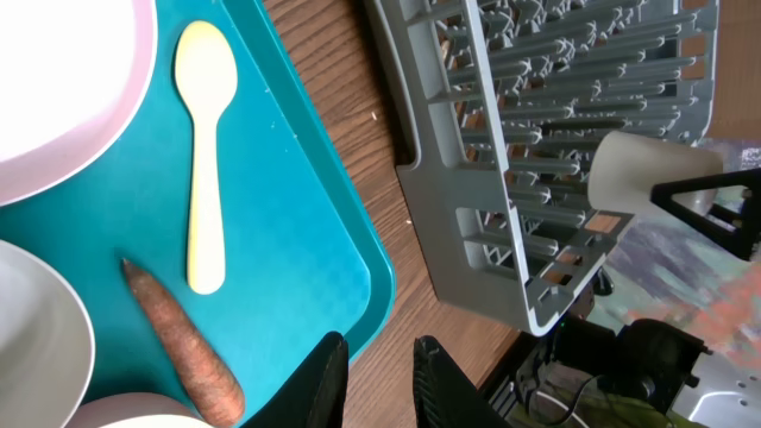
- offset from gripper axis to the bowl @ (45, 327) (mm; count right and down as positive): -166, 62
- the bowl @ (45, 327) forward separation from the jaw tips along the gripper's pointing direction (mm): 75
